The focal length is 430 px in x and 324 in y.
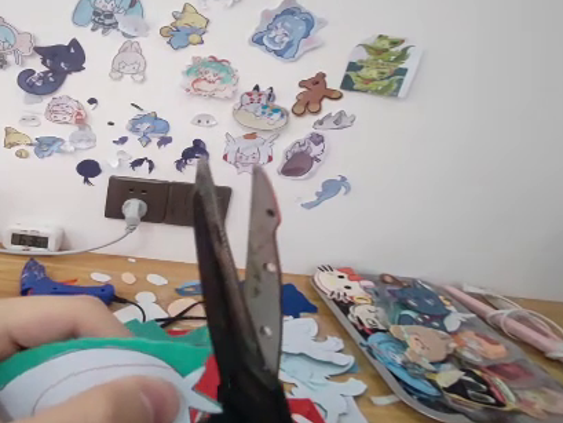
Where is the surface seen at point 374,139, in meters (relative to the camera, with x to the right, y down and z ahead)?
(0.122, -0.130, 0.636)

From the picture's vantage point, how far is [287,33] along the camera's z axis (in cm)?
51.4

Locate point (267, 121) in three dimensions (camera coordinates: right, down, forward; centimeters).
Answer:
(-1.3, -15.3, 57.4)

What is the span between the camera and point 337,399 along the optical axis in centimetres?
50.7

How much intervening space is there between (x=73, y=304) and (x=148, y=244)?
0.566 meters

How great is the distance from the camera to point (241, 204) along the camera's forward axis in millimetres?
662

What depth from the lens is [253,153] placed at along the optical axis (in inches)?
23.56

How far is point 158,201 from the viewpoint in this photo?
0.610m

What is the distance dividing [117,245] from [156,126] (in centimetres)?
25.1

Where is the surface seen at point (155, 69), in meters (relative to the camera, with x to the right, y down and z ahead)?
(-0.148, -0.233, 0.502)

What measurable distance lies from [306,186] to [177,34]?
1.072 ft

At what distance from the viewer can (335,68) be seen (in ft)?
1.833

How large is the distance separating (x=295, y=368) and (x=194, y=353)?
0.421 m

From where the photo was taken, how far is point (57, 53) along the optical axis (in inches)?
17.94

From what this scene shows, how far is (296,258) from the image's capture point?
708mm

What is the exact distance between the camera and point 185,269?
67.8 centimetres
